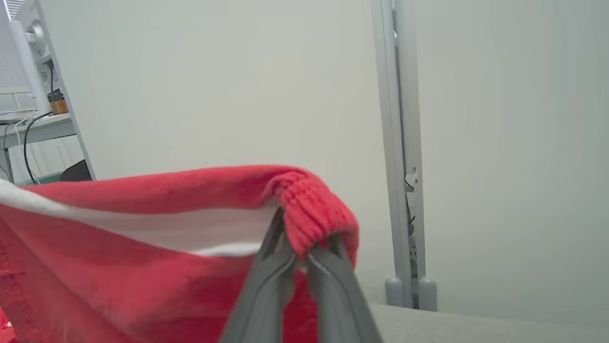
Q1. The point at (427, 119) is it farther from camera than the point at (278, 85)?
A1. no

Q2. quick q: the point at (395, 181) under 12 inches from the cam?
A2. no

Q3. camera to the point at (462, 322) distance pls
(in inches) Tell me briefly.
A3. From where the picture was taken, the point at (462, 322) is about 15.3 inches away.

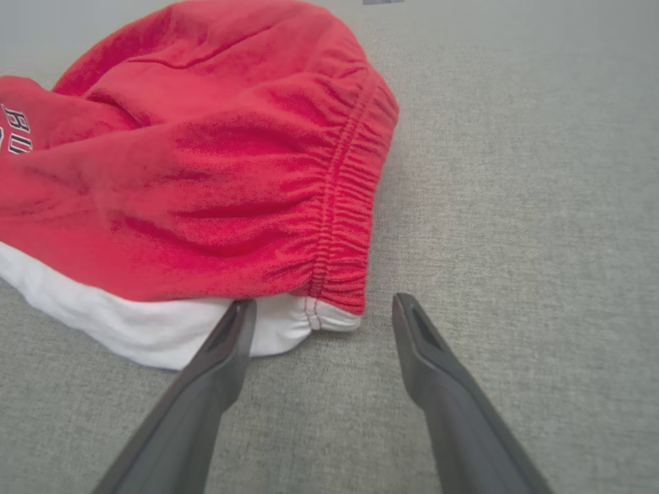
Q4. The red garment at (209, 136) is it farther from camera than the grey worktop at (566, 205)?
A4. no

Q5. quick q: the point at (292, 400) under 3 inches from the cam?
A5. no

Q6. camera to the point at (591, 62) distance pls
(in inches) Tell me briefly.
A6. From where the picture was taken, the point at (591, 62) is about 7.7 inches away.

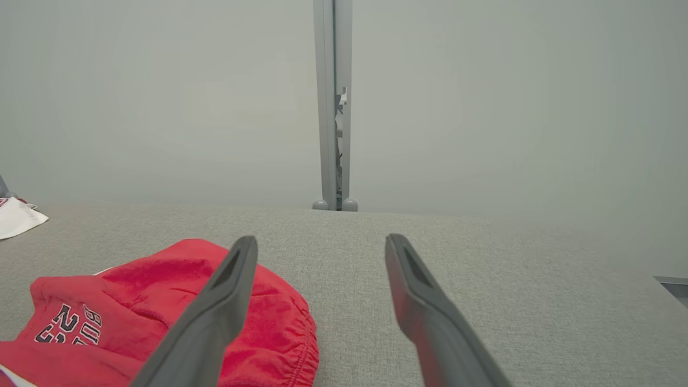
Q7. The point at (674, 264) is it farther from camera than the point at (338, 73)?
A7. yes

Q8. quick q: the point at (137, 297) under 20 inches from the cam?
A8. yes

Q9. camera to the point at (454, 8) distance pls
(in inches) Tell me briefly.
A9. From where the picture was taken, the point at (454, 8) is about 24.2 inches away.

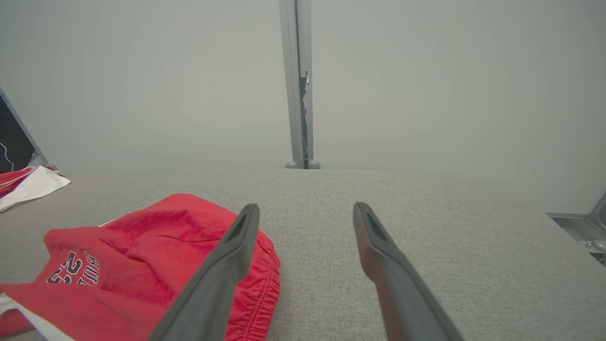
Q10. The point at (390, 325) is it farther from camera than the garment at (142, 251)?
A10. no

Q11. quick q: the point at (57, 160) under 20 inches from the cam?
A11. no

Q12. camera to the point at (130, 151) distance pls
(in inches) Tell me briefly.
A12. From where the picture was taken, the point at (130, 151) is about 32.1 inches away.

